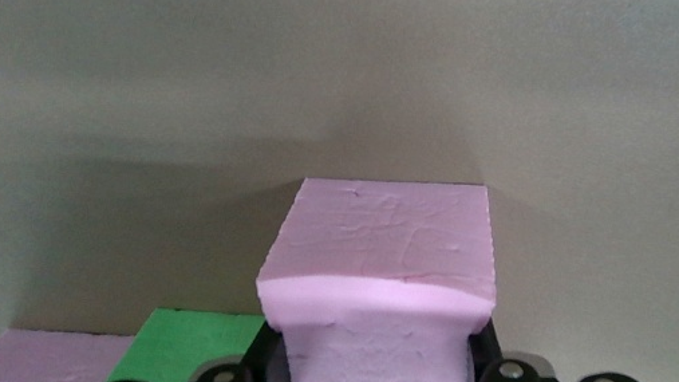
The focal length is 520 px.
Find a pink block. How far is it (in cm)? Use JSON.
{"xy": [376, 278], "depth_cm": 12.6}
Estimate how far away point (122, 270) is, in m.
0.195
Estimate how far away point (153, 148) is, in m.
0.178
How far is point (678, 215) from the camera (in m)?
0.184
